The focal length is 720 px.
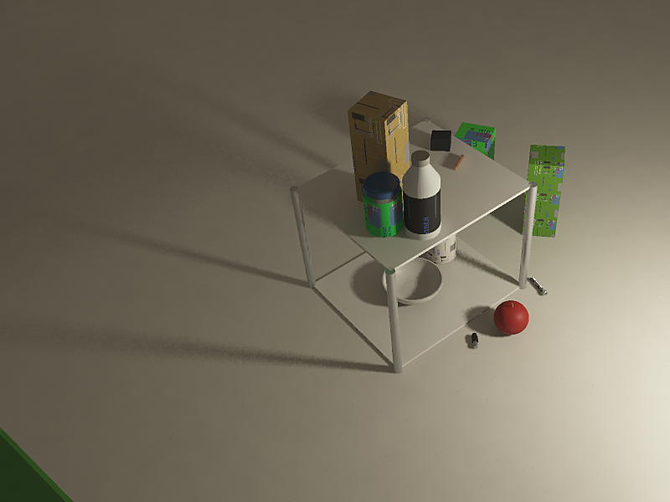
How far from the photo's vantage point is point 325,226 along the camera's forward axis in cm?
175.0

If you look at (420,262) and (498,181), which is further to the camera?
(420,262)

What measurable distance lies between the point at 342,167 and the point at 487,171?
0.286 metres

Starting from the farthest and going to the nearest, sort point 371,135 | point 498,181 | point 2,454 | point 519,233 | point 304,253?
point 519,233 > point 304,253 > point 498,181 > point 371,135 > point 2,454

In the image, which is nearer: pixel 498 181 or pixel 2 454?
pixel 2 454

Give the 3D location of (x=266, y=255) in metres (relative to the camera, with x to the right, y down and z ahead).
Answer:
(-0.161, 0.011, 1.697)

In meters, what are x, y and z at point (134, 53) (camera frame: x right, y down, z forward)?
(-0.701, -0.690, 2.514)

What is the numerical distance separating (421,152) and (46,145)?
139.7 cm

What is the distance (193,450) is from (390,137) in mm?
678

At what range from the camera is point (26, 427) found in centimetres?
141.5

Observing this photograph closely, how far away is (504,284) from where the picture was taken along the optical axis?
5.064 ft

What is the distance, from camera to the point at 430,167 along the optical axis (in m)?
1.192

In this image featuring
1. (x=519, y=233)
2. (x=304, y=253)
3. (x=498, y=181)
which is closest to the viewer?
(x=498, y=181)

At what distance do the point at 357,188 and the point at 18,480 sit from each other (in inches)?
30.30

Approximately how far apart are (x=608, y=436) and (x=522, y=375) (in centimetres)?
18.8

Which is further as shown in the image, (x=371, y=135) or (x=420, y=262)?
(x=420, y=262)

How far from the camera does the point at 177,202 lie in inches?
74.00

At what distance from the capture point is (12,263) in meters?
1.775

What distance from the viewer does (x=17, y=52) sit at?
262.3 centimetres

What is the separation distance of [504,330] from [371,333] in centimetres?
26.8

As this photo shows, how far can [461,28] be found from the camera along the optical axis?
2.393m

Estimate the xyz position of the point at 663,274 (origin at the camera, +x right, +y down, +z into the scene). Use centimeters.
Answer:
(69.6, 4.9, 152.3)

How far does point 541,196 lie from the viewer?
1564 millimetres
